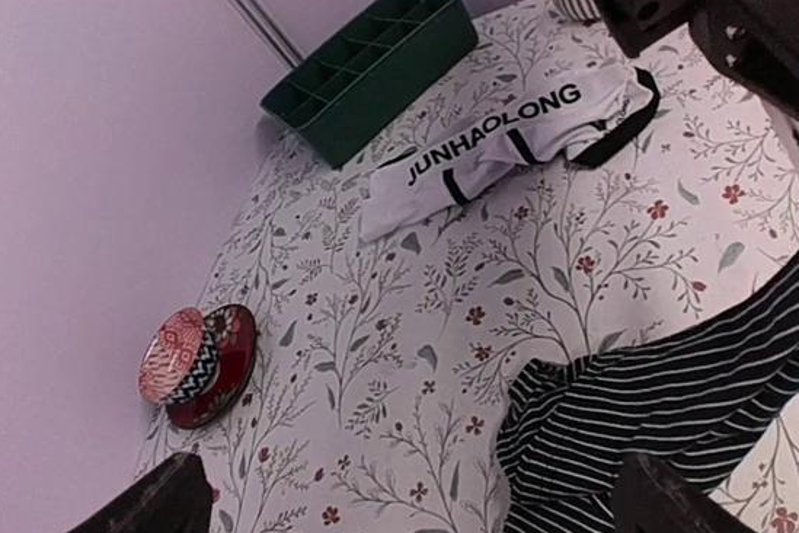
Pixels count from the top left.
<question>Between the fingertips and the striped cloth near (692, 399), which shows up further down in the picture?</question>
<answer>the fingertips</answer>
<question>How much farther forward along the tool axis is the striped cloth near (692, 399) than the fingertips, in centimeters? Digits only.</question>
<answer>12.9</answer>
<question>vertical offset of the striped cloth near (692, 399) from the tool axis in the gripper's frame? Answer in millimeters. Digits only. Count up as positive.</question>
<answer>-114</answer>
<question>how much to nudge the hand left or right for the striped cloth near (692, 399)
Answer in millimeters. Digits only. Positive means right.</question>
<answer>+170</answer>
